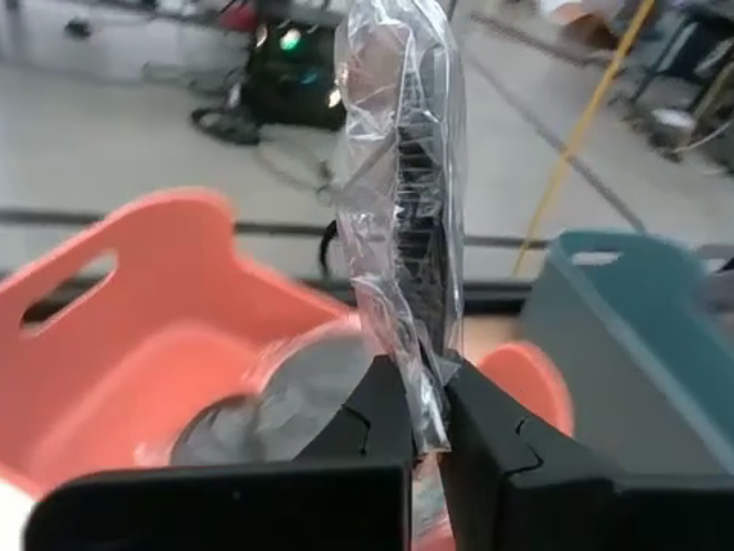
The camera sees the orange bin at (113, 360) at a depth of 23.2 cm.
Measured from the camera, the farther of the spot at pixel (534, 224) and the wrapped disc at (401, 230) is the spot at pixel (534, 224).
The distance from the camera to the spot at pixel (710, 68) is 381.6 cm.
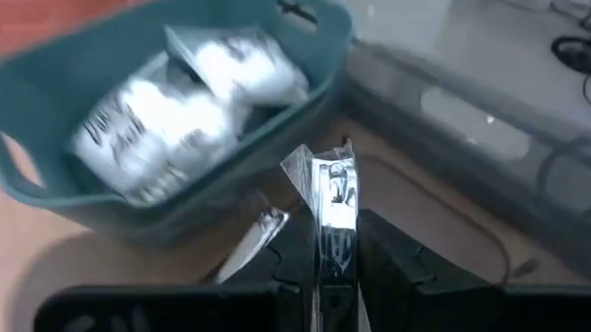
The camera sees the small silver tube at (331, 197) at a depth of 9.5 cm.
Measured from the camera, the farther of the spot at pixel (152, 185) and the spot at pixel (344, 192) is the spot at pixel (152, 185).
The distance from the camera to the spot at pixel (2, 11) is 25.7 cm.
